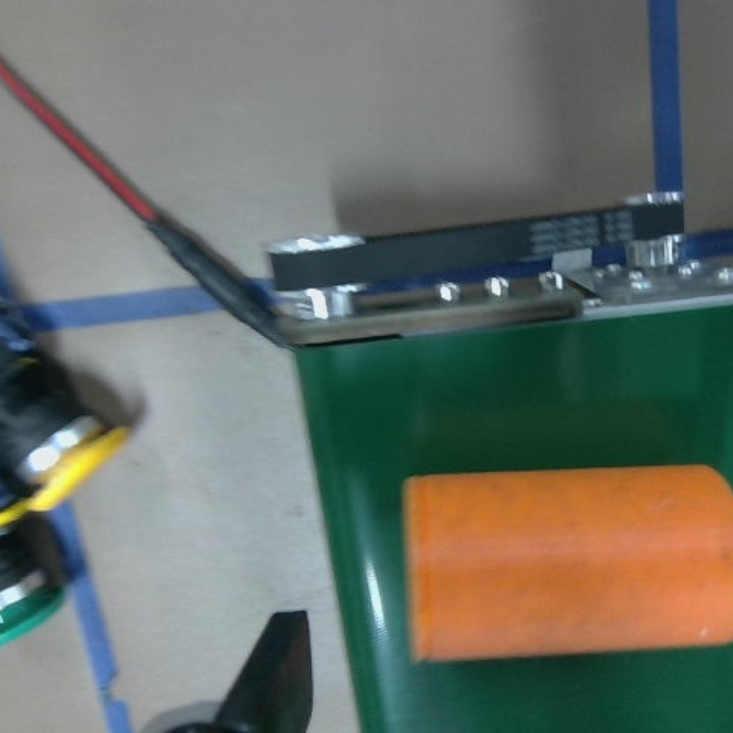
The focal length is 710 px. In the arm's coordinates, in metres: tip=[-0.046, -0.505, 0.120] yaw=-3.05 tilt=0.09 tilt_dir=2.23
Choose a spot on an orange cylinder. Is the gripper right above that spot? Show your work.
Orange cylinder: at (533, 564)
Where the gripper would land: (507, 563)
Gap right in the image ≈ 0.007 m
Gap up in the image ≈ -0.001 m
Image right, in the arm's axes = (cos(yaw), sin(yaw)) = (cos(-3.05), sin(-3.05)) = (-0.996, -0.091)
Image up, in the arm's axes = (-sin(yaw), cos(yaw)) = (0.091, -0.996)
Move = gap right · image right + gap up · image up = 0.007 · (-0.996, -0.091) + (-0.001) · (0.091, -0.996) = (-0.007, 0.000) m
New position = tip + move = (-0.046, -0.505) + (-0.007, 0.000) = (-0.053, -0.505) m
Distance to move = √((-0.007)² + 0.000²) = 0.007 m
Lined up (within 0.02 m)? 0.007 < 0.02, so yes
